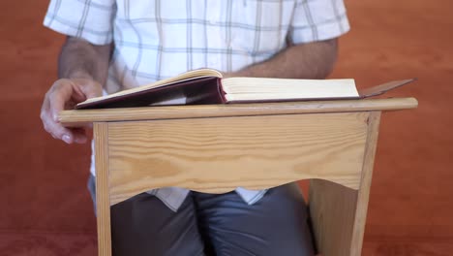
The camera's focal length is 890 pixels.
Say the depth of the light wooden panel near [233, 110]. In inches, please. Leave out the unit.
45.9
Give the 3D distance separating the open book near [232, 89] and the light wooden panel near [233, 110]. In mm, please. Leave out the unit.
27
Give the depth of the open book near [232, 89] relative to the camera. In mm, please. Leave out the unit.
1170
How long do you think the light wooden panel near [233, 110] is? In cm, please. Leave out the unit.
46.7
